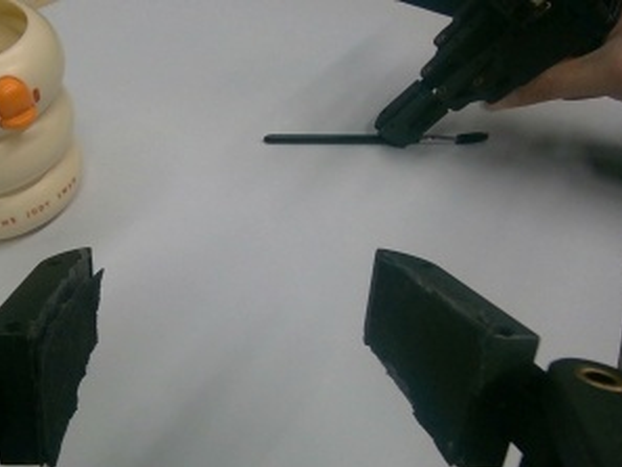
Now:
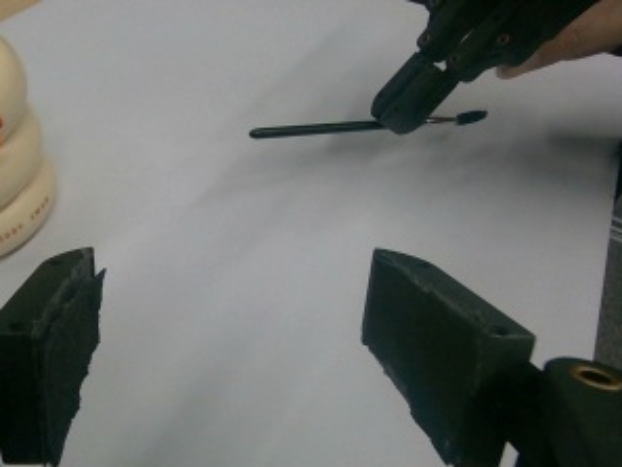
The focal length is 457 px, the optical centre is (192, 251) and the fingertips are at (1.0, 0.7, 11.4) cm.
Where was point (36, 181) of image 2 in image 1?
[65, 161]
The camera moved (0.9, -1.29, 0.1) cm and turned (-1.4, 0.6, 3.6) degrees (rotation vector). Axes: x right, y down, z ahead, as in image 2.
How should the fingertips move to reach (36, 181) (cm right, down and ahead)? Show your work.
Same point in image 1: (65, 161)
Lens distortion: small
With the camera's turn undone = (65, 161) rotated by (1.4, -0.6, -3.6) degrees = (53, 157)
Disparity in y = 157 - 181 = -24 px
Pixels from centre = 157 - 251 = -94 px
Depth = (focal length * move down - pixels from centre * move ahead) / disparity = (457 * (-1.29) - (-94) * 0.1) / (-24) = (-589.53 - (-9.4)) / (-24) = -580.13 / (-24) = 24.2 cm
Right of the camera = (x - centre x) * depth / focal length = (36 - 192) * 24.2 / 457 = -8.3 cm
Down from the camera = (y - centre y) * depth / focal length = (181 - 251) * 24.2 / 457 = -3.7 cm
From the fingertips = (right, down, depth) - fingertips = (-8.3, -3.7, 24.2) - (1.0, 0.7, 11.4) = (-9.3, -4.4, 12.8) cm
Between the fingers? no
